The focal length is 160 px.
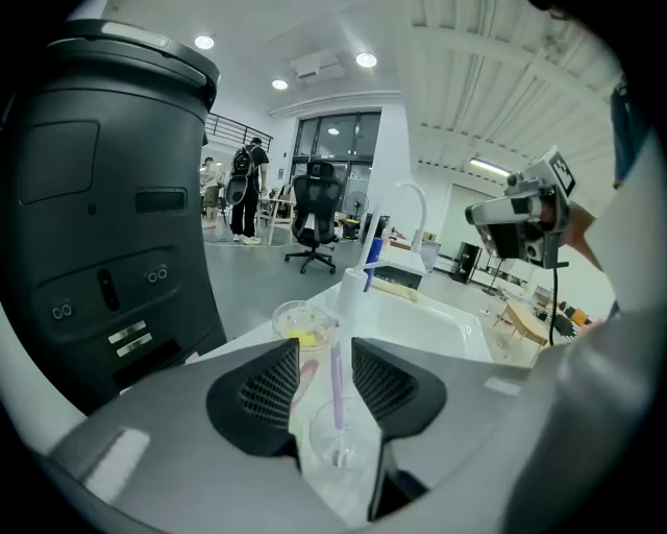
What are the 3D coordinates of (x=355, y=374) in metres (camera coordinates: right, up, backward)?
(0.019, -0.081, -0.101)

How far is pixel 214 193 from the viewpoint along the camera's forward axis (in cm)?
287.3

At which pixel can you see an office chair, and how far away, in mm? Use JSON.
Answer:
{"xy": [314, 225], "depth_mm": 1576}

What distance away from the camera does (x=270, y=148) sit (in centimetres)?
542.4

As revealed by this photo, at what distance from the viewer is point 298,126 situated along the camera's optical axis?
16.096ft

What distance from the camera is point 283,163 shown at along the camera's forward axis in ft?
17.744

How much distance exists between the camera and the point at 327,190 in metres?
1.411

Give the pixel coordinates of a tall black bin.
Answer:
(104, 209)

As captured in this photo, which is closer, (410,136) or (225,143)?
(410,136)

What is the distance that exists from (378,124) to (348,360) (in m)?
6.033

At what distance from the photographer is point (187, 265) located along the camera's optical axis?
0.323m

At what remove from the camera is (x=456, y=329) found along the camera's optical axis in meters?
0.378

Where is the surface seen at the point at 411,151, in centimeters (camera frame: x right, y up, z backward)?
(179.4, 250.3, -280.8)

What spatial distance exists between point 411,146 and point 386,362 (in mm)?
3903

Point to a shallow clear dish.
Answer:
[300,318]

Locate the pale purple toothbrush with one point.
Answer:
(335, 379)

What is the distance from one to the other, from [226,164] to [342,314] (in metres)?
6.359

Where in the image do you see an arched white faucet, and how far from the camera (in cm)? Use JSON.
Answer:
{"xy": [423, 216], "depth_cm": 40.2}

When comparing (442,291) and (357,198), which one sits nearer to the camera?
(442,291)

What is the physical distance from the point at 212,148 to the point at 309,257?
516.3cm

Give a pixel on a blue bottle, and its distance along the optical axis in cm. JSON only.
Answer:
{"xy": [375, 250], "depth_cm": 46.7}

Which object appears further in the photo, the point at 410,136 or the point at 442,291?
the point at 442,291

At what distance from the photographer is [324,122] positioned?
4532 millimetres
